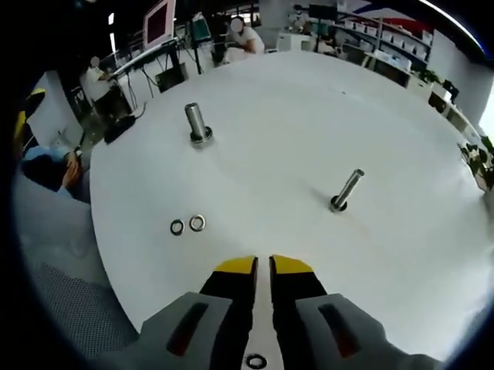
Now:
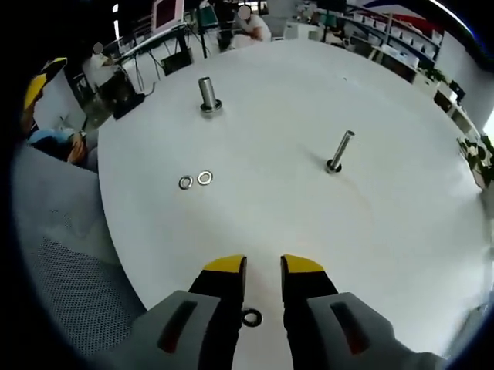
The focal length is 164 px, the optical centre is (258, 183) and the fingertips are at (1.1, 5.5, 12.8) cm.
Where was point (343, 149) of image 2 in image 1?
[351, 188]
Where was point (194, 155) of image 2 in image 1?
[184, 194]
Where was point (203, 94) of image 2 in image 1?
[191, 122]
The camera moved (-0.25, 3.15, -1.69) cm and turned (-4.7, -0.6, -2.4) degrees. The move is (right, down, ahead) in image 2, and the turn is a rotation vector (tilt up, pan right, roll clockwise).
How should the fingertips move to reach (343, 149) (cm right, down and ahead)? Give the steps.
In image 1: (351, 188)
Lens distortion: too large to triangulate
Depth by eye: about 14.5 cm
Right of the camera: about 8.6 cm
Down from the camera: about -3.5 cm
From the fingertips = (right, down, depth) - fingertips = (8.6, -3.5, 14.5) - (1.1, 5.5, 12.8) = (7.5, -9.0, 1.7) cm
Between the fingers? no
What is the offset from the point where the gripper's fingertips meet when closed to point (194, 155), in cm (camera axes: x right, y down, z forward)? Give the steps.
In image 1: (184, 194)
Lens distortion: too large to triangulate
Depth by eye: about 20.3 cm
Right of the camera: about -8.5 cm
Down from the camera: about -3.8 cm
From the fingertips = (right, down, depth) - fingertips = (-8.5, -3.8, 20.3) - (1.1, 5.5, 12.8) = (-9.6, -9.3, 7.5) cm
Between the fingers? no
